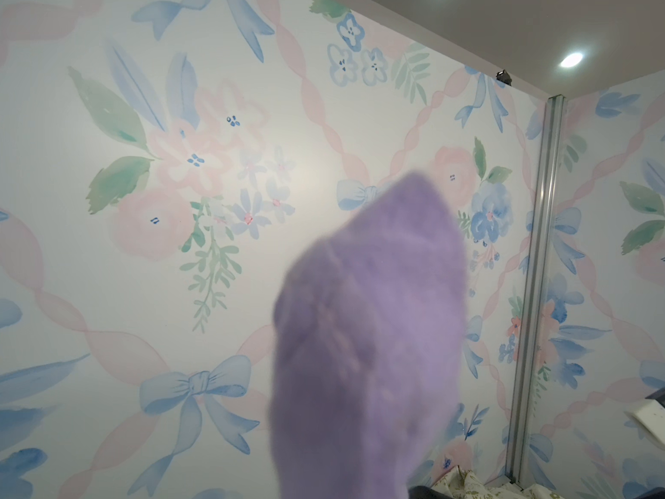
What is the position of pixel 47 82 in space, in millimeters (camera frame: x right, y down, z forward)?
(-308, -169, 326)

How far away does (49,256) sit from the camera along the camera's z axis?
1.105ft

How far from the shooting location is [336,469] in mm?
65

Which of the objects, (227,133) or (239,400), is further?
(239,400)

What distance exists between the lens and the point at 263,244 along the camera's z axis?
1.477 ft

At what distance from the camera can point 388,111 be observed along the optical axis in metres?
0.539

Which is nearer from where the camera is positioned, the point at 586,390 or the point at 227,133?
the point at 227,133

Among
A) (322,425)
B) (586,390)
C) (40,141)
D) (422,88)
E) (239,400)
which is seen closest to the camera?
(322,425)

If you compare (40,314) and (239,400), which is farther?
(239,400)

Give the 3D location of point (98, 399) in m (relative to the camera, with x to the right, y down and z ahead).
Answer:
(-0.291, 0.175, 0.364)

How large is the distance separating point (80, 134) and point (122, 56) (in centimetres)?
9.9

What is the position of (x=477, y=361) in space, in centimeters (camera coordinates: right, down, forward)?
(36.1, 26.1, 70.5)

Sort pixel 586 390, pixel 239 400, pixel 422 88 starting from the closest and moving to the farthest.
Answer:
pixel 239 400 < pixel 422 88 < pixel 586 390

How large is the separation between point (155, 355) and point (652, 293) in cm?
91.2

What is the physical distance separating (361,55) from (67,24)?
0.392 metres

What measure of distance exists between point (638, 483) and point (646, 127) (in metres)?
0.694

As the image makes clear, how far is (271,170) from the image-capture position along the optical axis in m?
0.448

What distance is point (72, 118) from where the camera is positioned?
13.29 inches

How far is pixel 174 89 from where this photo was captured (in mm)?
382

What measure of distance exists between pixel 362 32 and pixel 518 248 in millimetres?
607

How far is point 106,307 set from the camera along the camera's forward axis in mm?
363

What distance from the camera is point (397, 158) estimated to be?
55.6cm

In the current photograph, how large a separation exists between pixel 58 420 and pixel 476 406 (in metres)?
0.804
